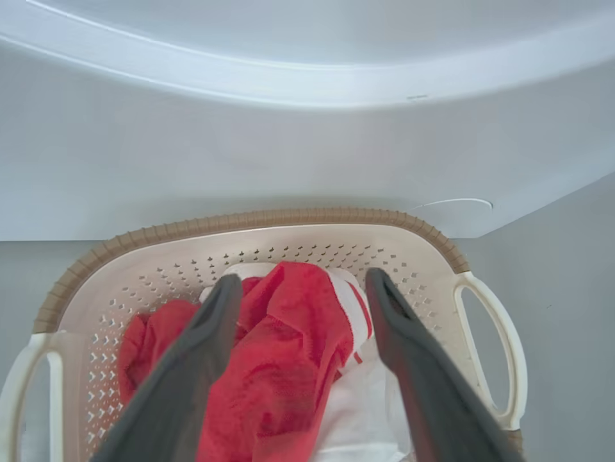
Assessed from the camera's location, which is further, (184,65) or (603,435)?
(603,435)

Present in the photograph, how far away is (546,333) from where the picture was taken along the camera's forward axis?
363 mm

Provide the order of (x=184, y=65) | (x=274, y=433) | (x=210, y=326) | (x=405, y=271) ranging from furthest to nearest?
(x=405, y=271) > (x=274, y=433) > (x=184, y=65) > (x=210, y=326)

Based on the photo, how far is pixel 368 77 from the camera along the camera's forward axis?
13.7cm

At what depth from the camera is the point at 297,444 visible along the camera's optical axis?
0.168 m

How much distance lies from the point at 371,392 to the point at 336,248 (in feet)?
0.340

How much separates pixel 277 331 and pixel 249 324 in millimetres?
23

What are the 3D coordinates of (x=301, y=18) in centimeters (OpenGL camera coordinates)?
(-0.2, 7.8, -11.2)

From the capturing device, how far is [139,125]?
13.3 cm

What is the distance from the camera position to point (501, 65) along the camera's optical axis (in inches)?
5.22

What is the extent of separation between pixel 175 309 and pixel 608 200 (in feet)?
2.080

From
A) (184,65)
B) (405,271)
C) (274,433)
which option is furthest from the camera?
(405,271)

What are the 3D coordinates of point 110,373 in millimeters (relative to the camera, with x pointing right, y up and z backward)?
(-133, -97, -212)

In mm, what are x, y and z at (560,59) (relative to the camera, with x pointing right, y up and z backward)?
(109, 74, -127)

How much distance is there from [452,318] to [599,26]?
0.196m

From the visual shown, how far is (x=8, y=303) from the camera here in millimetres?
269

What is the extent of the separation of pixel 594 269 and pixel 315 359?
45.9 cm

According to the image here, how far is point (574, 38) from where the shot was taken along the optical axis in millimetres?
122

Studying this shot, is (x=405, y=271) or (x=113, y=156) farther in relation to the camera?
(x=405, y=271)

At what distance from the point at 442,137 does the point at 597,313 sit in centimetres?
40.7

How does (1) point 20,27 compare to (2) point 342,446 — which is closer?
(1) point 20,27

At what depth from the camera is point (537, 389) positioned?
1.102 ft

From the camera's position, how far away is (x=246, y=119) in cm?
13.8
